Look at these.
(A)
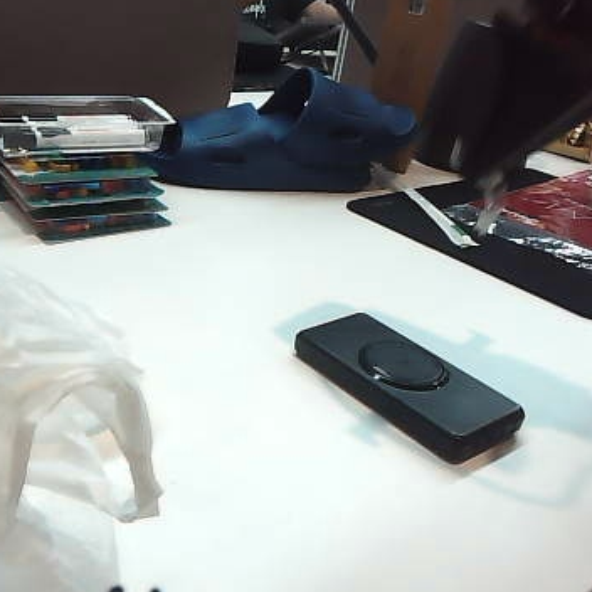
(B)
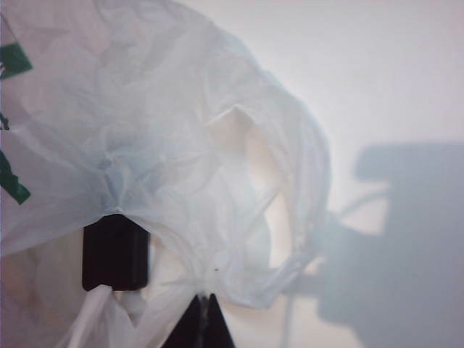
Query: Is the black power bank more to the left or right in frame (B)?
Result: left
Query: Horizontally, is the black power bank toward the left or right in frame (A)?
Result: right
